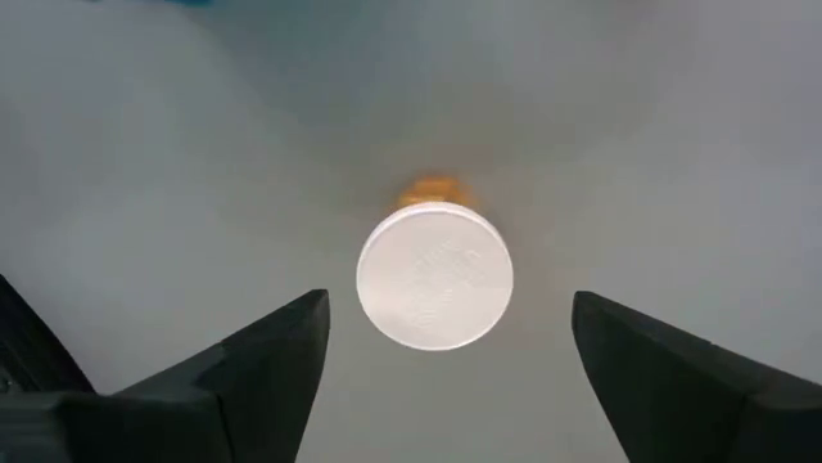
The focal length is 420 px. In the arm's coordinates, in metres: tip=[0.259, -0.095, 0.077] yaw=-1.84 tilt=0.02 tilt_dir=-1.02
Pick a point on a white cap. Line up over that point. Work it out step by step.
White cap: pixel (434, 278)
Spot straight below the gripper: (451, 301)
Error right in the image: about -0.004 m
Error up in the image: about 0.006 m
Image right, in the arm's axes = (cos(yaw), sin(yaw)) = (cos(-1.84), sin(-1.84)) = (-0.266, -0.964)
Image up, in the arm's axes = (-sin(yaw), cos(yaw)) = (0.964, -0.266)
Move = error right * image right + error up * image up = -0.004 * (-0.266, -0.964) + 0.006 * (0.964, -0.266) = (0.007, 0.002) m
Target = tip + move = (0.259, -0.095) + (0.007, 0.002) = (0.266, -0.093) m
Length of the move = sqrt(0.007^2 + 0.002^2) = 0.007 m
Lined up before moving (within 0.02 m)? 0.007 < 0.02, so yes
